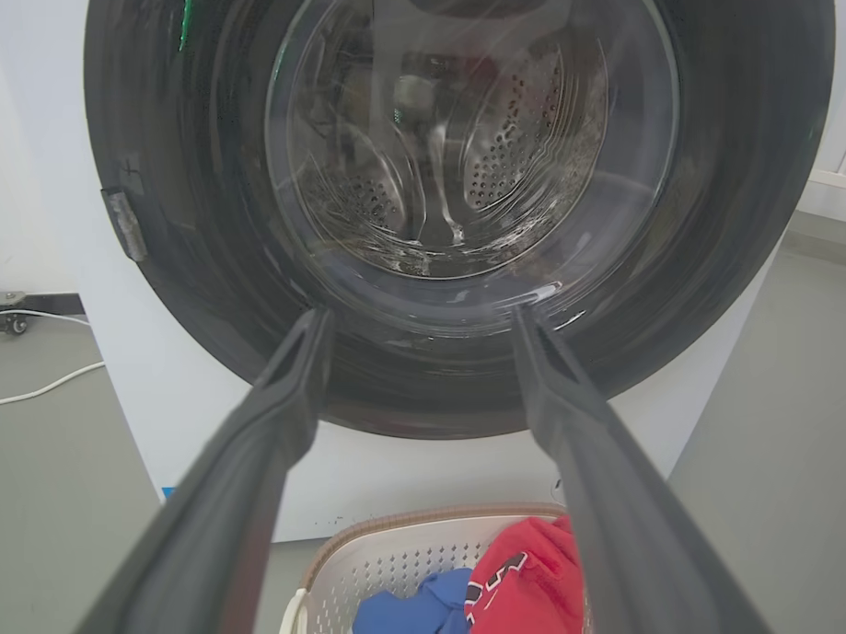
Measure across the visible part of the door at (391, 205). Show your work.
Actual span ~ 48.5 cm
Opposite edges: (106, 205), (795, 205)
Span in the image = 795 - 106 = 689 px
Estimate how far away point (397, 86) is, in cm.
33.4
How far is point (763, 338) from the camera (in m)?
1.002
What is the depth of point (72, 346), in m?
0.869
